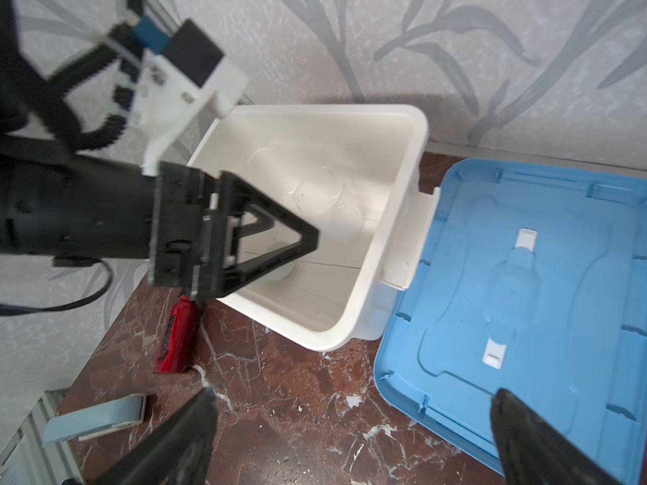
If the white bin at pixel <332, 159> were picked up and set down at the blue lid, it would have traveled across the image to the right.
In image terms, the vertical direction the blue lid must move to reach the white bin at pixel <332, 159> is up.
